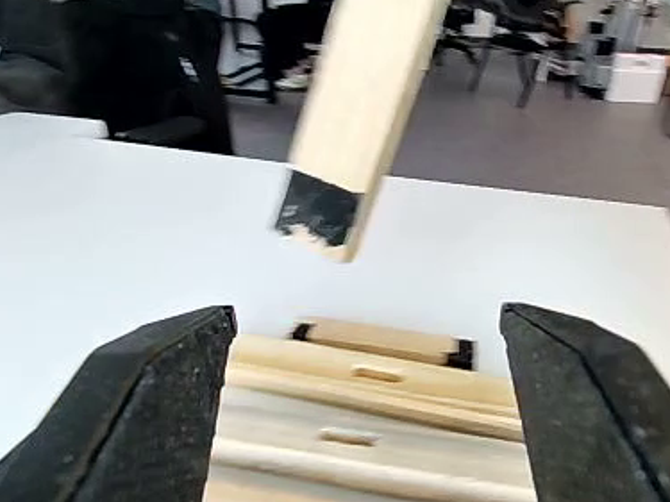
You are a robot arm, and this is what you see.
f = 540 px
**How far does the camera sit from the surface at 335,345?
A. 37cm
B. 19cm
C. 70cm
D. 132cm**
A.

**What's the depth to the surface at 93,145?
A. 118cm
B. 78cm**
B.

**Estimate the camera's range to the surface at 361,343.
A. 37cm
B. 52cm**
A.

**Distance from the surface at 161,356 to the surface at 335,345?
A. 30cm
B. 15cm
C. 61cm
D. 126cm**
A.

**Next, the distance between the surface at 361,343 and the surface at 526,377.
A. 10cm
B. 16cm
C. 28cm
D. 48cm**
C.

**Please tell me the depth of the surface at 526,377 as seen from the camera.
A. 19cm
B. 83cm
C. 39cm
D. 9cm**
D.

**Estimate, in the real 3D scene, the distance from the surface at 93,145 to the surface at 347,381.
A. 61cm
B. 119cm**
A.

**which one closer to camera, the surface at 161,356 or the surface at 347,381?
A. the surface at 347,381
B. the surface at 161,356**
B.

